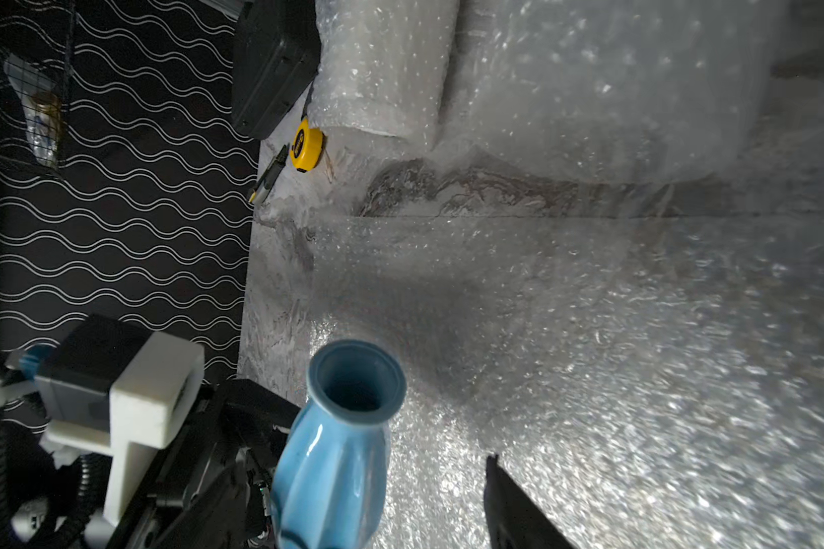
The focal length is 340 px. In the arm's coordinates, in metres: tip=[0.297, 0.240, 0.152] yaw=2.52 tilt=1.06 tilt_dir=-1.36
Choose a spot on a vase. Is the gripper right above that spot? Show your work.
Vase: pixel (330, 471)
Spot straight below the gripper: (583, 429)
Gap right in the picture ≈ -0.057 m
Gap up in the picture ≈ -0.013 m
Picture right, in the arm's axes = (cos(yaw), sin(yaw)) = (cos(2.52), sin(2.52)) = (-0.813, 0.582)
Picture up, in the arm's axes = (-sin(yaw), cos(yaw)) = (-0.582, -0.813)
Move = gap right · picture right + gap up · picture up = -0.057 · (-0.813, 0.582) + (-0.013) · (-0.582, -0.813) = (0.054, -0.023) m
Goal = tip + move = (0.297, 0.240) + (0.054, -0.023) = (0.351, 0.217) m
Length of the move = √(0.054² + (-0.023)²) = 0.059 m
Lined up (within 0.02 m)? 0.059 ≥ 0.02, so no
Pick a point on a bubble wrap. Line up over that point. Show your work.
Bubble wrap: pixel (646, 355)
Spot straight below the gripper: (583, 429)
Gap right in the picture ≈ 0.031 m
Gap up in the picture ≈ 0.036 m
Picture right, in the arm's axes = (cos(yaw), sin(yaw)) = (cos(2.52), sin(2.52)) = (-0.813, 0.582)
Picture up, in the arm's axes = (-sin(yaw), cos(yaw)) = (-0.582, -0.813)
Move = gap right · picture right + gap up · picture up = 0.031 · (-0.813, 0.582) + 0.036 · (-0.582, -0.813) = (-0.046, -0.011) m
Goal = tip + move = (0.297, 0.240) + (-0.046, -0.011) = (0.251, 0.229) m
Length of the move = √((-0.046)² + (-0.011)²) = 0.047 m
Lined up before moving (within 0.02 m)? 0.047 ≥ 0.02, so no
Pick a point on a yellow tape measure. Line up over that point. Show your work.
Yellow tape measure: pixel (307, 145)
Spot straight below the gripper: (583, 429)
Gap right in the picture ≈ -0.277 m
Gap up in the picture ≈ 0.277 m
Picture right, in the arm's axes = (cos(yaw), sin(yaw)) = (cos(2.52), sin(2.52)) = (-0.813, 0.582)
Picture up, in the arm's axes = (-sin(yaw), cos(yaw)) = (-0.582, -0.813)
Move = gap right · picture right + gap up · picture up = -0.277 · (-0.813, 0.582) + 0.277 · (-0.582, -0.813) = (0.064, -0.386) m
Goal = tip + move = (0.297, 0.240) + (0.064, -0.386) = (0.361, -0.146) m
Length of the move = √(0.064² + (-0.386)²) = 0.391 m
Lined up before moving (within 0.02 m)? 0.391 ≥ 0.02, so no
